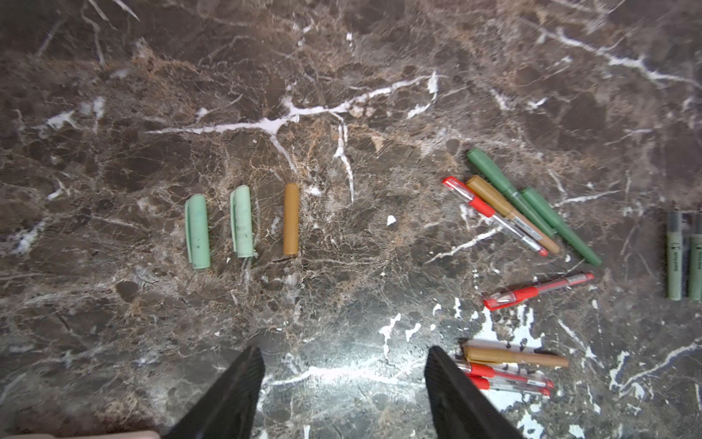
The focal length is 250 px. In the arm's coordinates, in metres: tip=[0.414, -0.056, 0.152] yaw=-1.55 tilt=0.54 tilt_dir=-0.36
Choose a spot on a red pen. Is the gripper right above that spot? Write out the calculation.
Red pen: at (452, 183)
Going straight down, the gripper lands at: (311, 279)
Error right in the image ≈ 0.146 m
Error up in the image ≈ 0.088 m
Image right, in the arm's axes = (cos(yaw), sin(yaw)) = (cos(-1.55), sin(-1.55)) = (0.021, -1.000)
Image up, in the arm's axes = (-sin(yaw), cos(yaw)) = (1.000, 0.021)
Move = error right × image right + error up × image up = 0.146 × (0.021, -1.000) + 0.088 × (1.000, 0.021) = (0.091, -0.144) m
Target = tip + move = (0.414, -0.056) + (0.091, -0.144) = (0.505, -0.200) m
Distance to move = √(0.091² + (-0.144)²) = 0.170 m
Lined up (within 0.02 m)? 0.170 ≥ 0.02, so no
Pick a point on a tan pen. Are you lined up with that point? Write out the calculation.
Tan pen: at (476, 183)
Going straight down, the gripper lands at: (311, 279)
Error right in the image ≈ 0.171 m
Error up in the image ≈ 0.088 m
Image right, in the arm's axes = (cos(yaw), sin(yaw)) = (cos(-1.55), sin(-1.55)) = (0.021, -1.000)
Image up, in the arm's axes = (-sin(yaw), cos(yaw)) = (1.000, 0.021)
Move = error right × image right + error up × image up = 0.171 × (0.021, -1.000) + 0.088 × (1.000, 0.021) = (0.092, -0.169) m
Target = tip + move = (0.414, -0.056) + (0.092, -0.169) = (0.506, -0.225) m
Distance to move = √(0.092² + (-0.169)²) = 0.192 m
Lined up (within 0.02 m)? 0.192 ≥ 0.02, so no
